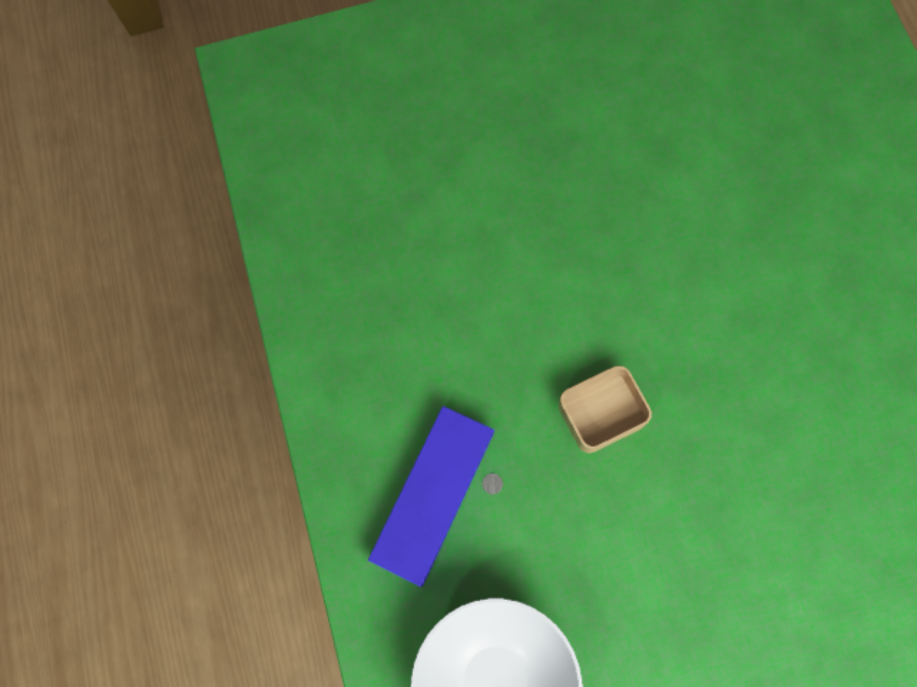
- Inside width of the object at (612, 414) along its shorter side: 6.5 centimetres
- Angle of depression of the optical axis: 74°
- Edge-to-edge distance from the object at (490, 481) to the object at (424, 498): 1.0 centimetres
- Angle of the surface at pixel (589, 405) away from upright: 90°
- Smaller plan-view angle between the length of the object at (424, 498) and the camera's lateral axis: 65°
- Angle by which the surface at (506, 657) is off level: 1°
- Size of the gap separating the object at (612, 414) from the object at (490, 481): 9.1 centimetres
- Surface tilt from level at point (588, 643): 0°
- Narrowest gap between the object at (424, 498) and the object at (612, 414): 7.7 centimetres
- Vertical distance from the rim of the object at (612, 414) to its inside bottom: 2.9 centimetres
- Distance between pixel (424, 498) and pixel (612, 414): 22.6 centimetres
